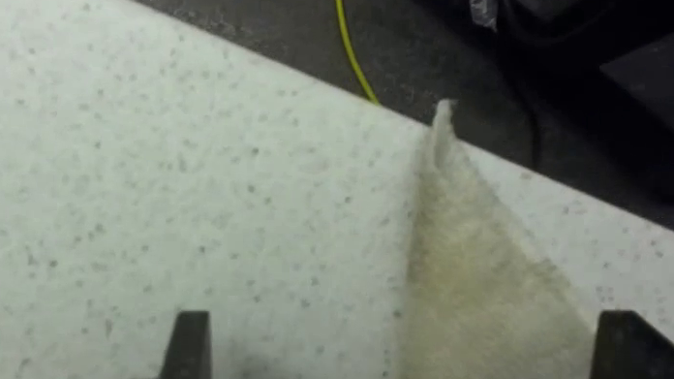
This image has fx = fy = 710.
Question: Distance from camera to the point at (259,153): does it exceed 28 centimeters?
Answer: nope

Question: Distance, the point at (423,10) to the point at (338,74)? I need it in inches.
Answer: 6 inches

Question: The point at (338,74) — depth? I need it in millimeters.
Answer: 1024 millimeters

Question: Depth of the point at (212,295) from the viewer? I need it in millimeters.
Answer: 179 millimeters

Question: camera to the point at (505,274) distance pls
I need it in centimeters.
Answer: 18 centimeters

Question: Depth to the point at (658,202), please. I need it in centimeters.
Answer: 107 centimeters

